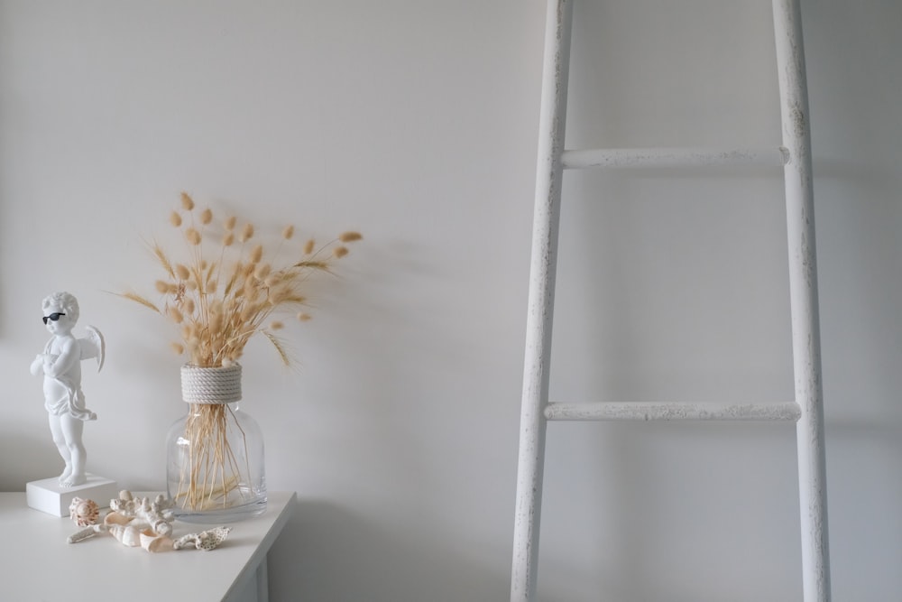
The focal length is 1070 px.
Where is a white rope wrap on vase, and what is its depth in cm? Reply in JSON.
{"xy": [210, 384], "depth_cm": 154.1}
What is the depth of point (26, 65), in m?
1.68
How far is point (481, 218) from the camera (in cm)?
167.5
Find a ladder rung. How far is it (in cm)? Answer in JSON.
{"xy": [673, 411], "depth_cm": 154.8}
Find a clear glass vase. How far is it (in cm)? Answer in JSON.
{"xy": [215, 451], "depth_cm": 157.5}
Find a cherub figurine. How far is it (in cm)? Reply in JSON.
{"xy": [68, 381], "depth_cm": 157.8}
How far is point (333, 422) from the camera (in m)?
1.69
